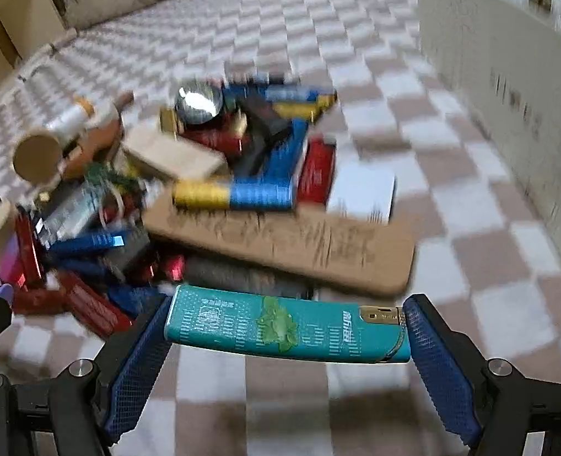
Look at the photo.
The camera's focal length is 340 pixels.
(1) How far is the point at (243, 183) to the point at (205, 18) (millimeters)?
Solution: About 539 mm, straight-line.
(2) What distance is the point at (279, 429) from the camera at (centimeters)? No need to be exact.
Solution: Approximately 13 cm.
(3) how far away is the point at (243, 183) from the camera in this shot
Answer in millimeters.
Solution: Around 203 mm.
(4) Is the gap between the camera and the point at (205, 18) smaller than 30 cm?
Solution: no
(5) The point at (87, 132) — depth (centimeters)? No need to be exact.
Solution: About 37 cm.
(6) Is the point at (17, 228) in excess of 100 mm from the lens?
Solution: yes
